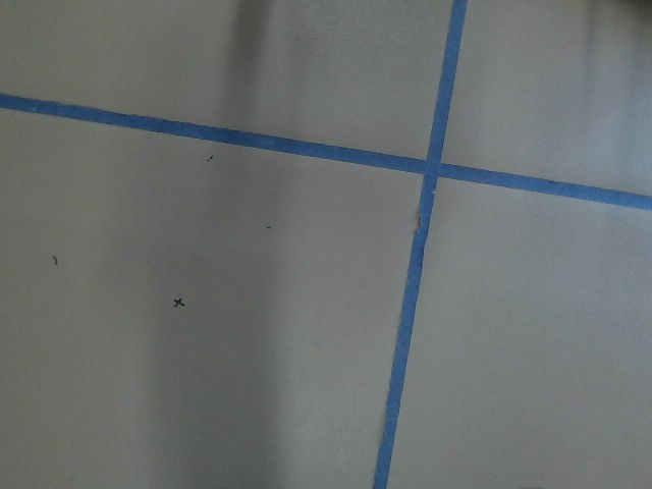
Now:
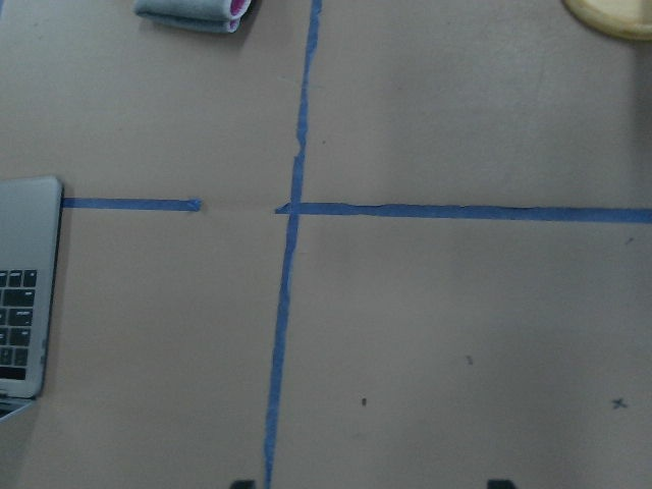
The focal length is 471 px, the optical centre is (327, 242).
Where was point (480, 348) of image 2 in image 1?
[68, 249]
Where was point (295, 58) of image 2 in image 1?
out of view
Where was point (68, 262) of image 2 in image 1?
out of view
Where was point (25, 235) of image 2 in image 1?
out of view
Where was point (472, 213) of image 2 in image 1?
[73, 113]
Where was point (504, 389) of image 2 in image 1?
[86, 287]
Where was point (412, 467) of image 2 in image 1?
out of view
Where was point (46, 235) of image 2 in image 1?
out of view
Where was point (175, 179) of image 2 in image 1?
out of view
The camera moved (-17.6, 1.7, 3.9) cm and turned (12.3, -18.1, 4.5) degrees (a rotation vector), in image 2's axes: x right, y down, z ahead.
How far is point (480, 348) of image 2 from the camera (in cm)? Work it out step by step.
Same point in image 1: (68, 249)
Lens distortion: small
Without the rotation = (68, 249) rotated by (-12.3, 18.1, -4.5) degrees = (239, 360)
Parallax in x = 239 - 480 = -241 px
Pixels from centre = 239 - 327 = -88 px
Depth = (focal length · move right - pixels from centre · move ahead) / parallax = (471 · (-17.6) - (-88) · 3.9) / (-241) = (-8289.6 - (-343.2)) / (-241) = -7946.4 / (-241) = 33.0 cm
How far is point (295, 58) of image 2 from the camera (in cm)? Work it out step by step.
Same point in image 1: out of view, so can't triangulate
Depth ≈ 41.4 cm
